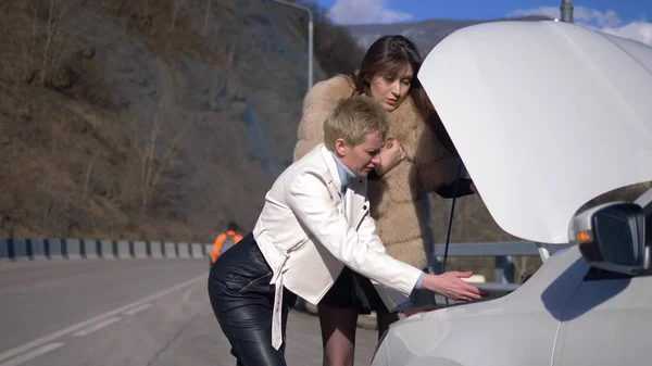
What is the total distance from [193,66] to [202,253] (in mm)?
18021

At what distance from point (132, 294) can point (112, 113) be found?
3842 centimetres

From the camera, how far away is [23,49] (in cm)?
5278

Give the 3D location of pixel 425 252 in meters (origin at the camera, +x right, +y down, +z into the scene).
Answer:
(0.43, 0.30, 4.30)

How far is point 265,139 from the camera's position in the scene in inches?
2534

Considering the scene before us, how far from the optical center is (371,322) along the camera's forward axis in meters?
11.6

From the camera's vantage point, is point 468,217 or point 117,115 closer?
point 468,217

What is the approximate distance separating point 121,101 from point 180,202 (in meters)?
6.87

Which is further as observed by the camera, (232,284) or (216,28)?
(216,28)

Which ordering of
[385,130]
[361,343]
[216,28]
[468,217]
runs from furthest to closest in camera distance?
1. [216,28]
2. [361,343]
3. [468,217]
4. [385,130]

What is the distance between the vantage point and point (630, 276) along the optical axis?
8.49 feet

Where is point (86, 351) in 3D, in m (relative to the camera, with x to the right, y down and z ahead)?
(-2.27, 1.59, 9.51)

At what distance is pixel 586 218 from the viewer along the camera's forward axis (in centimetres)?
244

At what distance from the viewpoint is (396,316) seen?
420 centimetres

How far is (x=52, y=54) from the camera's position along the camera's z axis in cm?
5400

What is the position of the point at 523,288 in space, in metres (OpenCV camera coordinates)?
(0.59, 0.31, 3.00)

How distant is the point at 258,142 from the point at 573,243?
60690 millimetres

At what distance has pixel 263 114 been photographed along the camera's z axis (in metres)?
65.4

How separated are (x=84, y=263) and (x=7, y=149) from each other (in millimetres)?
15975

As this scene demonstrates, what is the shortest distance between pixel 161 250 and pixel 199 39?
2582 cm

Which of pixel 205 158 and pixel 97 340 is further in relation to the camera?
pixel 205 158

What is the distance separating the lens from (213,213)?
5525 cm

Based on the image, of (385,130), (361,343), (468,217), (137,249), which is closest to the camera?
(385,130)
